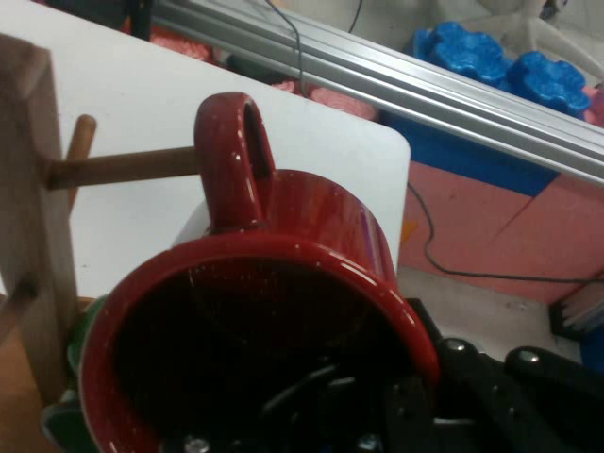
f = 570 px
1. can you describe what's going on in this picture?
a shiny mug is seen from close up, with its handle by a wooden peg on a rack and dark gripper parts along the bottom edge. behind it there's a white surface with a rounded corner and a long metal rail. past the rail are some bright blue wavy-edged objects and a pinkish area with a thin cable.
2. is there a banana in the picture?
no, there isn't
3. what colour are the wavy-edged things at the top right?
bright blue
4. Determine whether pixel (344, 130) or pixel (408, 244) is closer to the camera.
Pixel (344, 130).
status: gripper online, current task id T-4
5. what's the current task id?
T-4
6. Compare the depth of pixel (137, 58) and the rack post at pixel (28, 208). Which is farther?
Pixel (137, 58).
